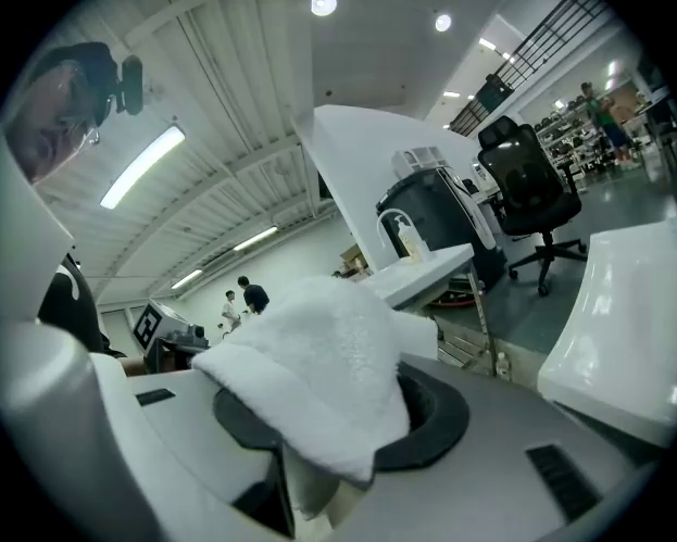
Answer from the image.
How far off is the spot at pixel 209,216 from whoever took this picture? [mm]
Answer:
2534 millimeters.
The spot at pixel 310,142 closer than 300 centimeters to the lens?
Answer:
Yep.
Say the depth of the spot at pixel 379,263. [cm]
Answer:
142.6 centimeters.
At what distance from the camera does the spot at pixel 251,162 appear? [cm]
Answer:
179.5 centimeters.
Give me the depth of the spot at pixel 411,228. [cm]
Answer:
88.5 centimeters.
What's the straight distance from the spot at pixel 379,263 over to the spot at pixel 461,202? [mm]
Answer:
835 millimeters.
